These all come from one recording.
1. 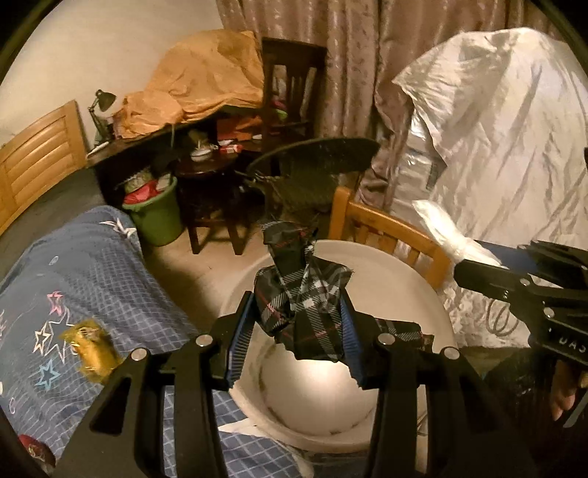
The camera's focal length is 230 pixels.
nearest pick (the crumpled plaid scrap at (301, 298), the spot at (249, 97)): the crumpled plaid scrap at (301, 298)
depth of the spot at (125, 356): 18 centimetres
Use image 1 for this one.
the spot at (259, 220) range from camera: 130 centimetres
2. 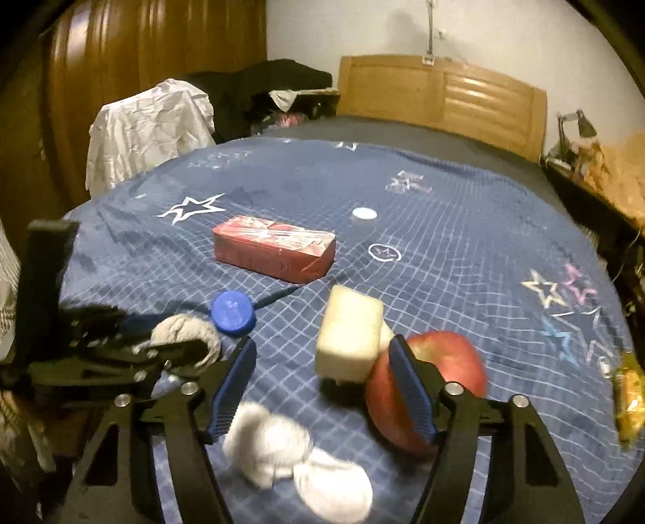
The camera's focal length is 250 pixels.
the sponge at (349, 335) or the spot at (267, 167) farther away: the spot at (267, 167)
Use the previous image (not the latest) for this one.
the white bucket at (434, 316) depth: 22 centimetres
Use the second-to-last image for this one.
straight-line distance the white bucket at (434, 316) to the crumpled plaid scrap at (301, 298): 21 centimetres
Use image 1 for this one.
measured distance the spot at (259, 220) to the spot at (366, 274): 105 centimetres
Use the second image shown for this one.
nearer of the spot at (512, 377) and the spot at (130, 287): the spot at (512, 377)
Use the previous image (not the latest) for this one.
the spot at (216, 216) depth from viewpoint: 112 centimetres
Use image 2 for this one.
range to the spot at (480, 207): 40 centimetres
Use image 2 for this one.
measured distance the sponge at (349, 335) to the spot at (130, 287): 26 centimetres
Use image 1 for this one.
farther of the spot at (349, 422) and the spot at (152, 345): the spot at (349, 422)
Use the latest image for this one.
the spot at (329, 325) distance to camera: 12 centimetres
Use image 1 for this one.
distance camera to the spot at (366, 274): 31 centimetres
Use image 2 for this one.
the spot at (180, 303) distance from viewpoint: 22 centimetres
